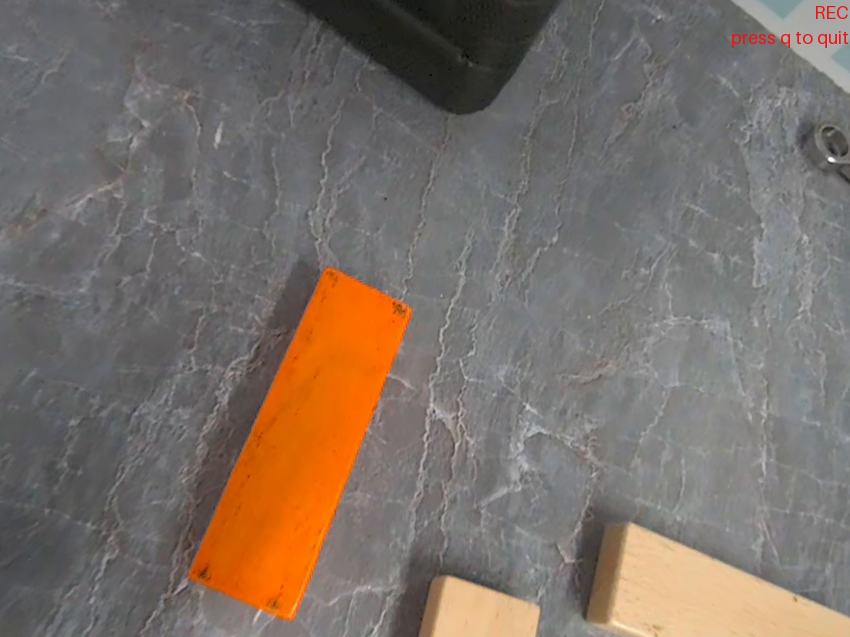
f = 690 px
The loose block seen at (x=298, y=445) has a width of 29 millimetres.
